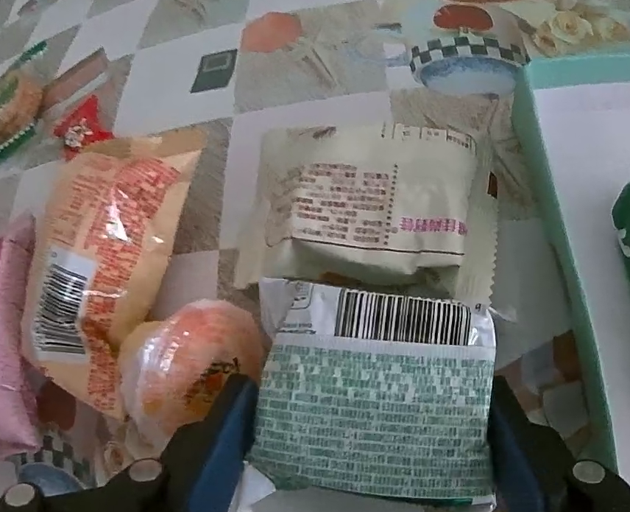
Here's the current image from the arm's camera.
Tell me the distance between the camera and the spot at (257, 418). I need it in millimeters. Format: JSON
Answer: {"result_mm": 104}
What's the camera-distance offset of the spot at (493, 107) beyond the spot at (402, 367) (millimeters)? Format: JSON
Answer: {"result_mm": 56}
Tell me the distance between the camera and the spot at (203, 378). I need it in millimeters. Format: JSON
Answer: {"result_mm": 116}
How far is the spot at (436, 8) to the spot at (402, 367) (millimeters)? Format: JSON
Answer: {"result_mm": 167}
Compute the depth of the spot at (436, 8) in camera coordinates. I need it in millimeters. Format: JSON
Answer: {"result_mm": 183}
